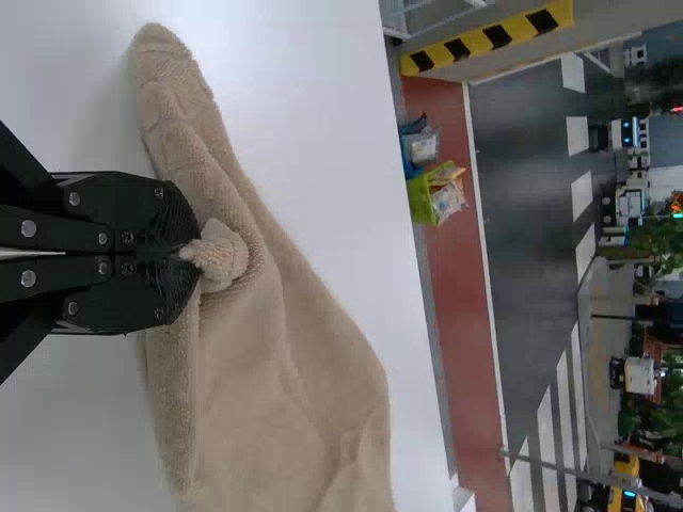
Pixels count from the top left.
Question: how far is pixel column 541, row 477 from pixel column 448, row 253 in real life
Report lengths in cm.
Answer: 315.2

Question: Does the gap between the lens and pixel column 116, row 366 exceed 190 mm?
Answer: Yep.

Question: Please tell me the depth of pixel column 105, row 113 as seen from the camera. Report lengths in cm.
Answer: 27.5

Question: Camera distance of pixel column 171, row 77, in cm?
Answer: 30.2

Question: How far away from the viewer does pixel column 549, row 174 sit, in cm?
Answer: 479.9

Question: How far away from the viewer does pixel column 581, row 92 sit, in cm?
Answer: 670.3

